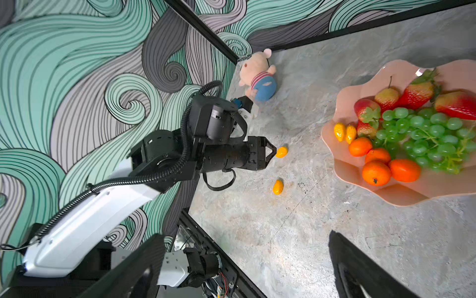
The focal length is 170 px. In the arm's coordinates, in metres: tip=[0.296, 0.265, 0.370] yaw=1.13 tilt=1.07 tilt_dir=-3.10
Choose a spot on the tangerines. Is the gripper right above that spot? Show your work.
Tangerines: pixel (375, 172)
Going straight down, the gripper lands at: (357, 230)
Offset right in the image ≈ 0.063 m
Offset up in the image ≈ 0.087 m
Image right, in the arm's axes = (cos(yaw), sin(yaw)) = (cos(1.13), sin(1.13)) = (0.427, 0.904)
Image up, in the arm's axes = (-sin(yaw), cos(yaw)) = (-0.904, 0.427)
Move = offset right × image right + offset up × image up = 0.063 × (0.427, 0.904) + 0.087 × (-0.904, 0.427) = (-0.052, 0.094) m
Goal = tip + move = (0.296, 0.265) + (-0.052, 0.094) = (0.244, 0.359) m
Length of the move = √((-0.052)² + 0.094²) = 0.107 m
Lined up (within 0.02 m)? 0.107 ≥ 0.02, so no
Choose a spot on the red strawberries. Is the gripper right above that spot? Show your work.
Red strawberries: pixel (418, 91)
Going straight down, the gripper lands at: (357, 230)
Offset right in the image ≈ 0.157 m
Offset up in the image ≈ 0.208 m
Image right, in the arm's axes = (cos(yaw), sin(yaw)) = (cos(1.13), sin(1.13)) = (0.427, 0.904)
Image up, in the arm's axes = (-sin(yaw), cos(yaw)) = (-0.904, 0.427)
Move = offset right × image right + offset up × image up = 0.157 × (0.427, 0.904) + 0.208 × (-0.904, 0.427) = (-0.121, 0.231) m
Goal = tip + move = (0.296, 0.265) + (-0.121, 0.231) = (0.175, 0.496) m
Length of the move = √((-0.121)² + 0.231²) = 0.261 m
Lined up (within 0.02 m)? 0.261 ≥ 0.02, so no
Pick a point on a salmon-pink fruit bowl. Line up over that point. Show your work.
Salmon-pink fruit bowl: pixel (355, 87)
Going straight down, the gripper lands at: (357, 230)
Offset right in the image ≈ 0.074 m
Offset up in the image ≈ 0.267 m
Image right, in the arm's axes = (cos(yaw), sin(yaw)) = (cos(1.13), sin(1.13)) = (0.427, 0.904)
Image up, in the arm's axes = (-sin(yaw), cos(yaw)) = (-0.904, 0.427)
Move = offset right × image right + offset up × image up = 0.074 × (0.427, 0.904) + 0.267 × (-0.904, 0.427) = (-0.210, 0.181) m
Goal = tip + move = (0.296, 0.265) + (-0.210, 0.181) = (0.086, 0.446) m
Length of the move = √((-0.210)² + 0.181²) = 0.277 m
Lined up before the move (within 0.02 m)? 0.277 ≥ 0.02, so no
